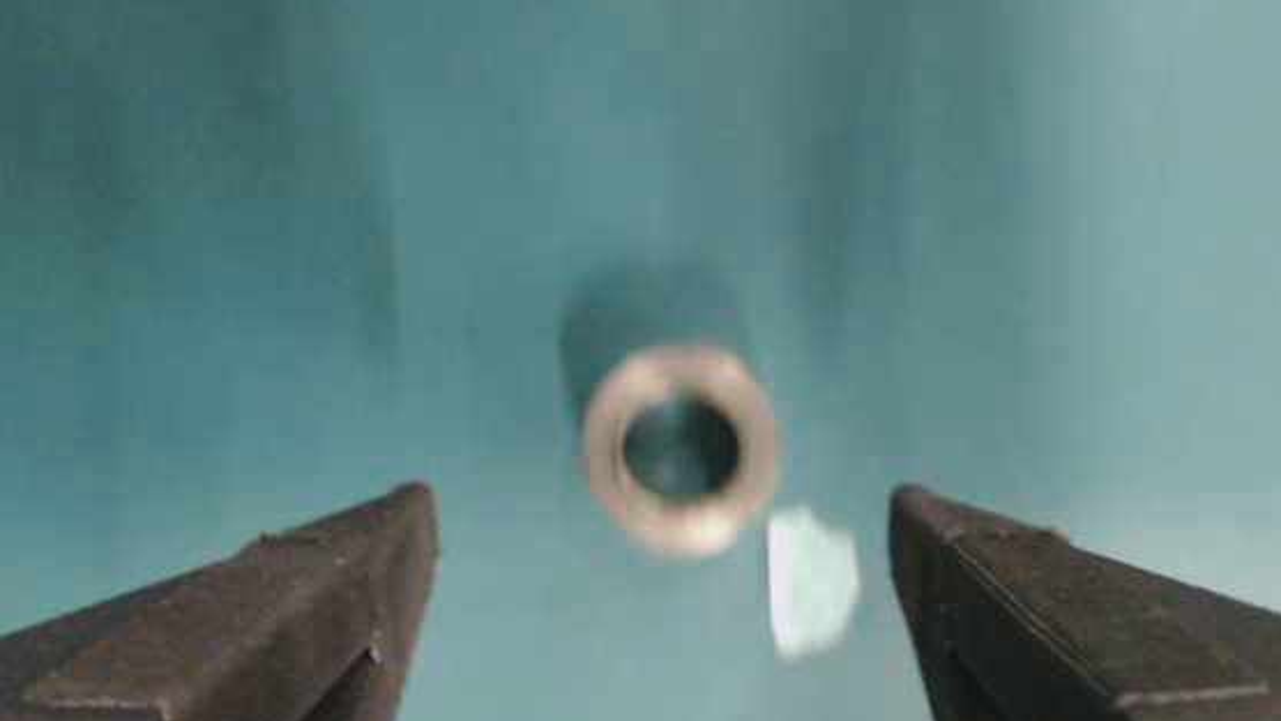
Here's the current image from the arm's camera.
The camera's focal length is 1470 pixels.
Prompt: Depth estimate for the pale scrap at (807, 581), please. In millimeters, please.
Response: roughly 195 millimeters

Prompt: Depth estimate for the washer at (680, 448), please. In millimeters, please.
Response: roughly 185 millimeters

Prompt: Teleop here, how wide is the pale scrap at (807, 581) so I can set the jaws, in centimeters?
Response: roughly 1.2 centimeters

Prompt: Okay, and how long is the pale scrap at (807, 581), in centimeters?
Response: roughly 1.9 centimeters

